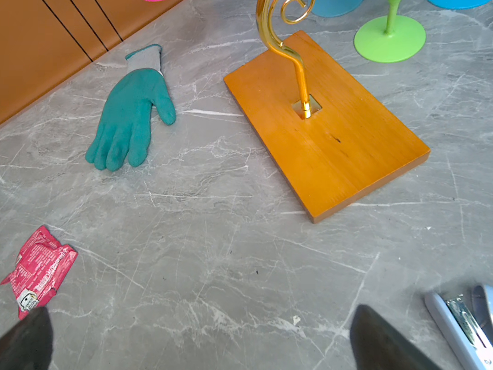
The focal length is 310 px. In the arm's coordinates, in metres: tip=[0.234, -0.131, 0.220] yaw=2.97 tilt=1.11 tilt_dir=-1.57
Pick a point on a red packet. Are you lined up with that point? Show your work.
Red packet: at (44, 263)
Where the gripper would land if lowered straight down: (283, 359)
Offset right in the image ≈ -0.271 m
Offset up in the image ≈ 0.100 m
Image right, in the arm's axes = (cos(yaw), sin(yaw)) = (cos(2.97), sin(2.97)) = (-0.985, 0.171)
Image up, in the arm's axes = (-sin(yaw), cos(yaw)) = (-0.171, -0.985)
Move = offset right × image right + offset up × image up = -0.271 × (-0.985, 0.171) + 0.100 × (-0.171, -0.985) = (0.250, -0.145) m
Goal = tip + move = (0.234, -0.131) + (0.250, -0.145) = (0.484, -0.276) m
Distance to move = √(0.250² + (-0.145)²) = 0.289 m
Lined up (within 0.02 m)? 0.289 ≥ 0.02, so no
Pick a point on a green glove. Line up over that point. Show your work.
Green glove: at (123, 137)
Where the gripper would land if lowered straight down: (283, 359)
Offset right in the image ≈ -0.178 m
Offset up in the image ≈ 0.248 m
Image right, in the arm's axes = (cos(yaw), sin(yaw)) = (cos(2.97), sin(2.97)) = (-0.985, 0.171)
Image up, in the arm's axes = (-sin(yaw), cos(yaw)) = (-0.171, -0.985)
Move = offset right × image right + offset up × image up = -0.178 × (-0.985, 0.171) + 0.248 × (-0.171, -0.985) = (0.133, -0.275) m
Goal = tip + move = (0.234, -0.131) + (0.133, -0.275) = (0.367, -0.406) m
Distance to move = √(0.133² + (-0.275)²) = 0.305 m
Lined up before moving (within 0.02 m)? 0.305 ≥ 0.02, so no
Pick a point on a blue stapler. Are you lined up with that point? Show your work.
Blue stapler: at (485, 335)
Where the gripper would land if lowered straight down: (283, 359)
Offset right in the image ≈ 0.139 m
Offset up in the image ≈ 0.009 m
Image right, in the arm's axes = (cos(yaw), sin(yaw)) = (cos(2.97), sin(2.97)) = (-0.985, 0.171)
Image up, in the arm's axes = (-sin(yaw), cos(yaw)) = (-0.171, -0.985)
Move = offset right × image right + offset up × image up = 0.139 × (-0.985, 0.171) + 0.009 × (-0.171, -0.985) = (-0.138, 0.015) m
Goal = tip + move = (0.234, -0.131) + (-0.138, 0.015) = (0.096, -0.116) m
Distance to move = √((-0.138)² + 0.015²) = 0.139 m
Lined up (within 0.02 m)? 0.139 ≥ 0.02, so no
